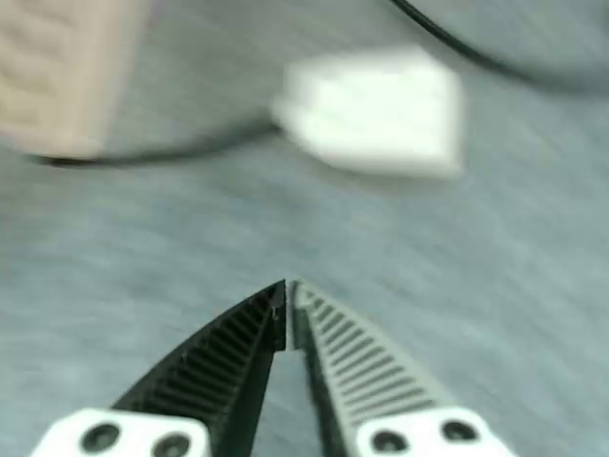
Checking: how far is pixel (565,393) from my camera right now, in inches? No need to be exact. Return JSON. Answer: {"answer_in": 5}
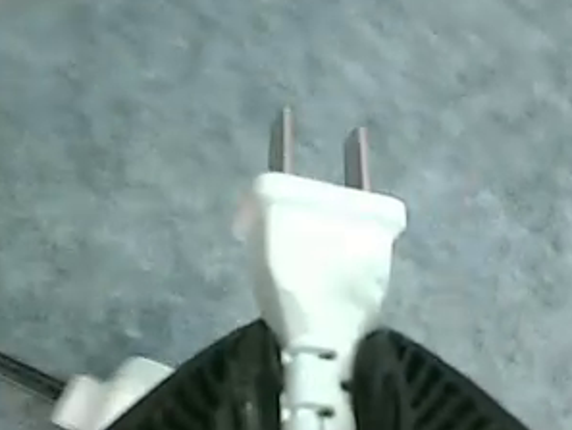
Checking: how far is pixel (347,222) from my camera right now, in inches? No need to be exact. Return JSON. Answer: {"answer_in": 5}
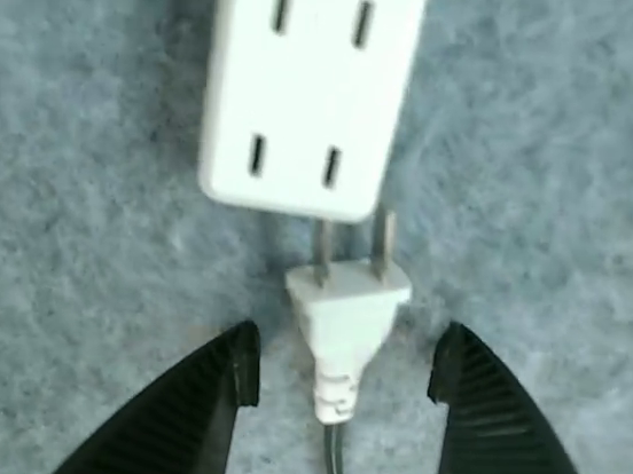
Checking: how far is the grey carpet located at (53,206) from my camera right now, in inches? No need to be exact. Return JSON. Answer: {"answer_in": 5}
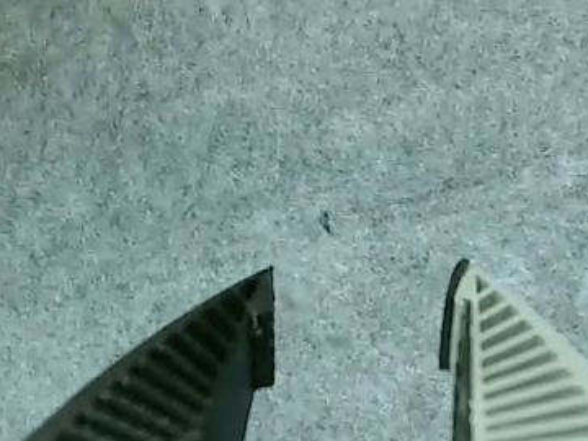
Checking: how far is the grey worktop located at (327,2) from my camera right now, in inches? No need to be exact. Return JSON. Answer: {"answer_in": 9}
